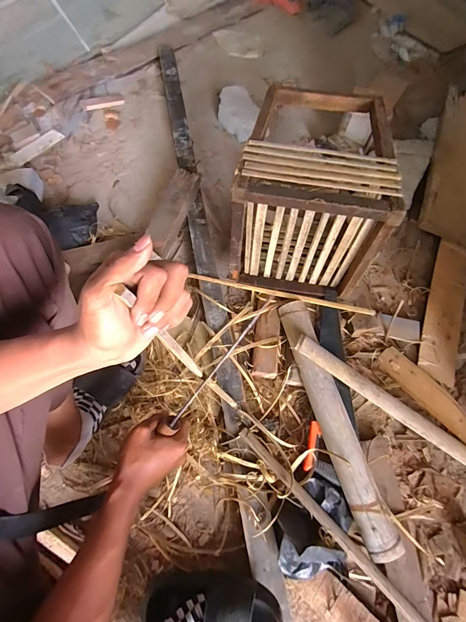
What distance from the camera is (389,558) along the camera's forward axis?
549 mm

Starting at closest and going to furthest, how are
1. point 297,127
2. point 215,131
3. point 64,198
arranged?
point 64,198
point 215,131
point 297,127

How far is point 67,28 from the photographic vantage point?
1144mm

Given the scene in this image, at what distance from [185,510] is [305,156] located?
73.8 cm

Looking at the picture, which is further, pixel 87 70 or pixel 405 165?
pixel 87 70

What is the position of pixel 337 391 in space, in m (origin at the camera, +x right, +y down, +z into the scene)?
(0.226, 0.174, 0.664)

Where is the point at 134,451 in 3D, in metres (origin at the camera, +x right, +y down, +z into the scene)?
(-0.132, 0.188, 0.411)

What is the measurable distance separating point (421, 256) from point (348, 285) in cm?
35.4

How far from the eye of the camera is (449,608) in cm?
57.3

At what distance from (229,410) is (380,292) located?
1.722ft

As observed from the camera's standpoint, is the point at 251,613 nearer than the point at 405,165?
Yes

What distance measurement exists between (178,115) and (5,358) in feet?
3.265

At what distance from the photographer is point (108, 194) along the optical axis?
0.971 m

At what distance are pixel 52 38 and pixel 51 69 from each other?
0.383 feet

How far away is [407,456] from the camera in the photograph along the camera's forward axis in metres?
0.681

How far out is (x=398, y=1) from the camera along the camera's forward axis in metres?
1.639

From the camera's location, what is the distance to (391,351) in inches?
29.70

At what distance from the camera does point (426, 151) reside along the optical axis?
1000 millimetres

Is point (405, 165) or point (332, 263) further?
point (405, 165)

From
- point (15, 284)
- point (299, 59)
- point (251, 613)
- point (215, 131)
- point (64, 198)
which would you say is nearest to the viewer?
point (15, 284)

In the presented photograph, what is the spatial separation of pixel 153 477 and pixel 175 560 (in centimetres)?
31.7

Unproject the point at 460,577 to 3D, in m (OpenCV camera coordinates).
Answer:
(0.443, 0.519, 0.598)

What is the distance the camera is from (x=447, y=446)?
0.664 m
